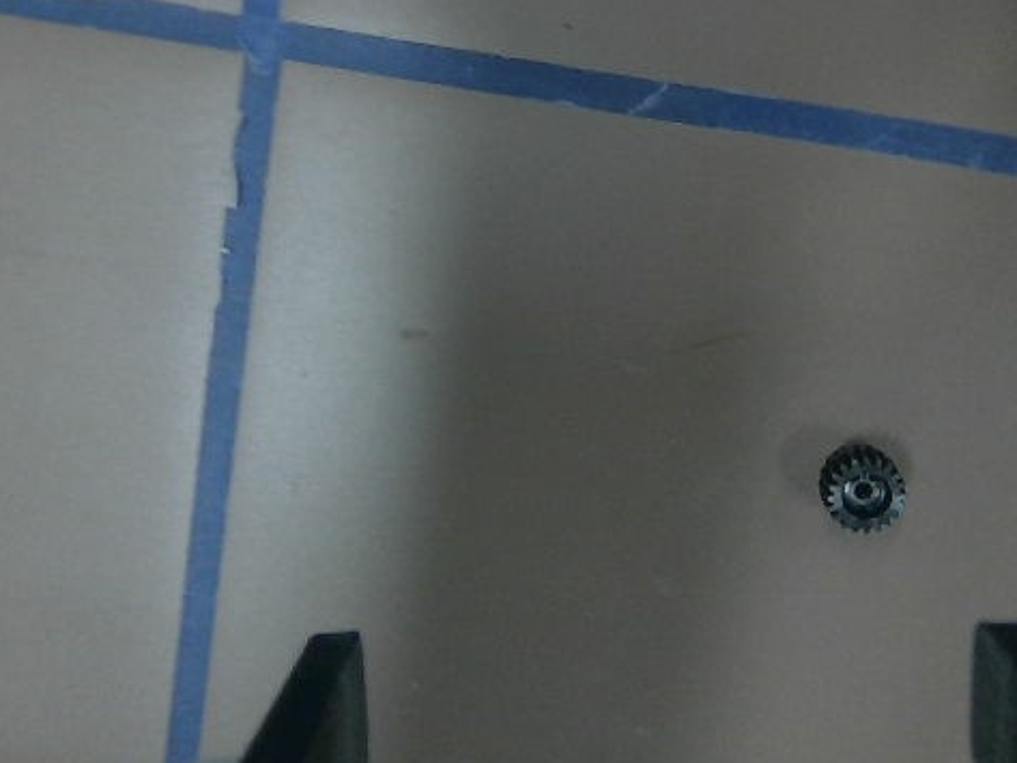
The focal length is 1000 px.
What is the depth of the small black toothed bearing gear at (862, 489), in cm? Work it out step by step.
Real size: about 2.3 cm
Edge pixels: (837, 452), (886, 525)
Apparent size = sqrt((886 - 837)^2 + (525 - 452)^2) = 88 px
Distance = focal length * real size / apparent size = 1000 * 2.3 / 88 = 26.1 cm
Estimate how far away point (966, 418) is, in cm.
27.3
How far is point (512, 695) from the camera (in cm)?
29.2
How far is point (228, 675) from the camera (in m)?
0.294
